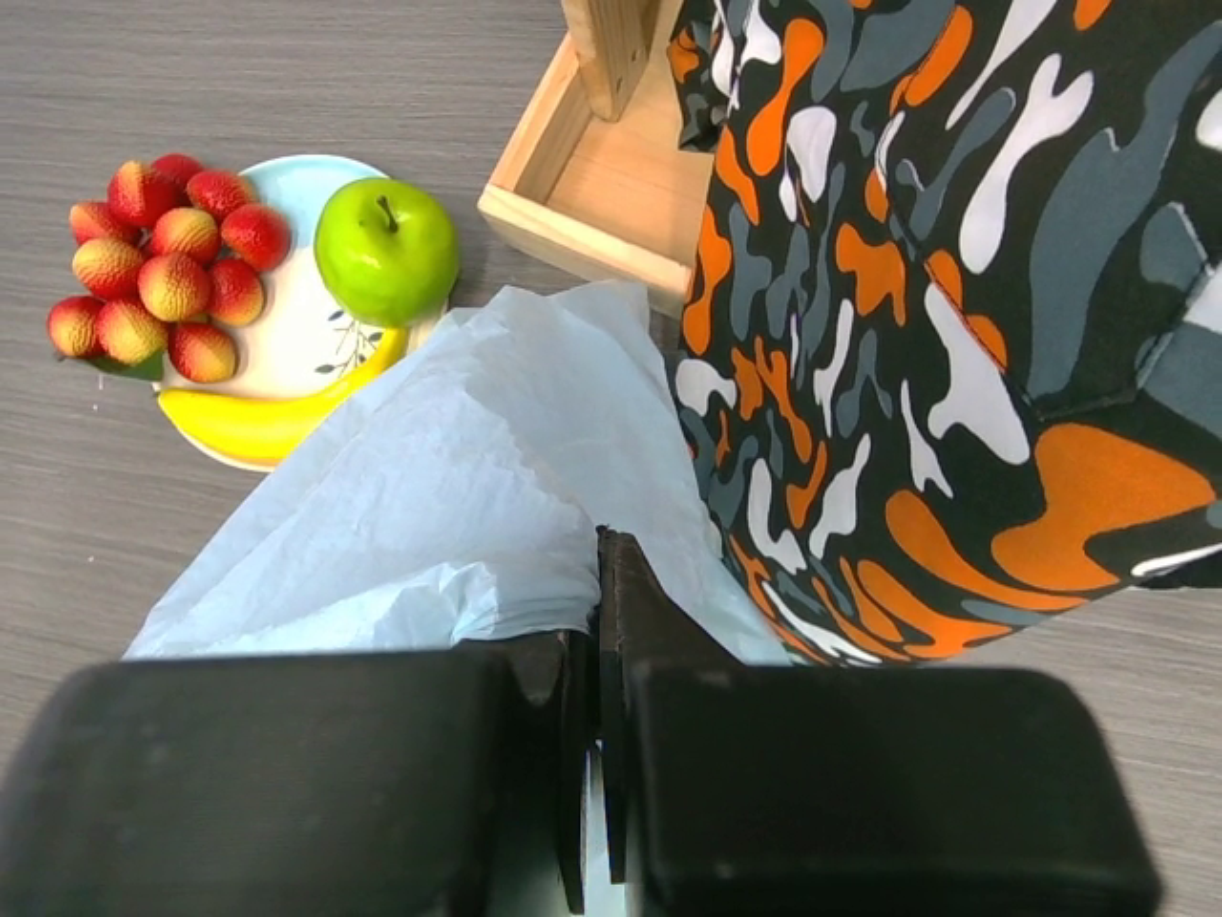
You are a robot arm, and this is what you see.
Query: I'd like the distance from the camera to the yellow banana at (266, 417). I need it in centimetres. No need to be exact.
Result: Depth: 44 cm.
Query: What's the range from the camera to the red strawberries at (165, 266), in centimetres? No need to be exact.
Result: It's roughly 41 cm from the lens.
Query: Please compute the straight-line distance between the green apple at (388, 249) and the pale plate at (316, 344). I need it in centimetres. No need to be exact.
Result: Roughly 11 cm.
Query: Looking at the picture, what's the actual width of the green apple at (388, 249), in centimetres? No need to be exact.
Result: I'd put it at 8 cm.
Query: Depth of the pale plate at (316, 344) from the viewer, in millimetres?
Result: It's about 469 mm away.
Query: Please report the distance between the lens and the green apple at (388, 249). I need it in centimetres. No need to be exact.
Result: Roughly 39 cm.
